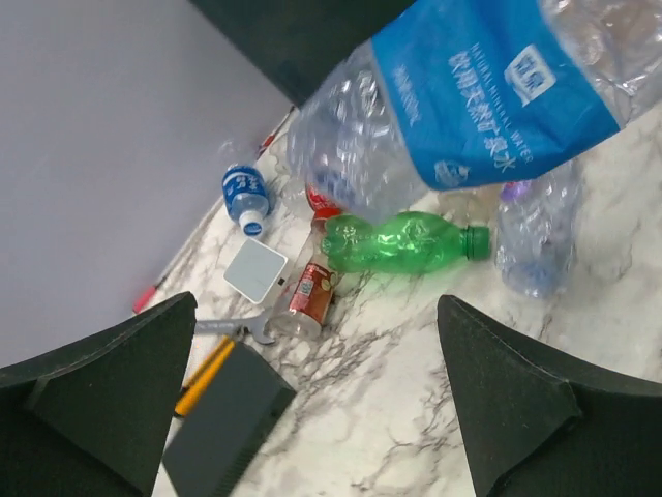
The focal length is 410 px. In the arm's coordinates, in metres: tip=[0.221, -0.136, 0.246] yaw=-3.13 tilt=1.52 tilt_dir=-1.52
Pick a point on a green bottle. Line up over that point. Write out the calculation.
Green bottle: at (415, 242)
Spot straight below the gripper: (496, 428)
Offset right in the picture ≈ -0.023 m
Offset up in the picture ≈ 0.151 m
Picture right, in the arm's axes = (cos(yaw), sin(yaw)) = (cos(-3.13), sin(-3.13)) = (-1.000, -0.012)
Picture up, in the arm's axes = (-sin(yaw), cos(yaw)) = (0.012, -1.000)
Move = offset right · picture right + offset up · picture up = -0.023 · (-1.000, -0.012) + 0.151 · (0.012, -1.000) = (0.025, -0.151) m
Target = tip + move = (0.221, -0.136) + (0.025, -0.151) = (0.246, -0.287) m
Length of the move = √(0.025² + (-0.151)²) = 0.153 m
Already lined up (within 0.02 m)? 0.153 ≥ 0.02, so no
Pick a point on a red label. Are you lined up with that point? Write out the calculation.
Red label: at (311, 299)
Spot straight below the gripper: (496, 428)
Offset right in the picture ≈ -0.140 m
Offset up in the picture ≈ 0.130 m
Picture right, in the arm's axes = (cos(yaw), sin(yaw)) = (cos(-3.13), sin(-3.13)) = (-1.000, -0.012)
Picture up, in the arm's axes = (-sin(yaw), cos(yaw)) = (0.012, -1.000)
Move = offset right · picture right + offset up · picture up = -0.140 · (-1.000, -0.012) + 0.130 · (0.012, -1.000) = (0.142, -0.128) m
Target = tip + move = (0.221, -0.136) + (0.142, -0.128) = (0.363, -0.264) m
Length of the move = √(0.142² + (-0.128)²) = 0.191 m
Lined up (within 0.02 m)? 0.191 ≥ 0.02, so no
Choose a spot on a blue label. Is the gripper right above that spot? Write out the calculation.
Blue label: at (492, 104)
Spot straight below the gripper: (496, 428)
Offset right in the picture ≈ 0.079 m
Offset up in the picture ≈ 0.051 m
Picture right, in the arm's axes = (cos(yaw), sin(yaw)) = (cos(-3.13), sin(-3.13)) = (-1.000, -0.012)
Picture up, in the arm's axes = (-sin(yaw), cos(yaw)) = (0.012, -1.000)
Move = offset right · picture right + offset up · picture up = 0.079 · (-1.000, -0.012) + 0.051 · (0.012, -1.000) = (-0.078, -0.052) m
Target = tip + move = (0.221, -0.136) + (-0.078, -0.052) = (0.143, -0.188) m
Length of the move = √((-0.078)² + (-0.052)²) = 0.094 m
Lined up (within 0.02 m)? 0.094 ≥ 0.02, so no
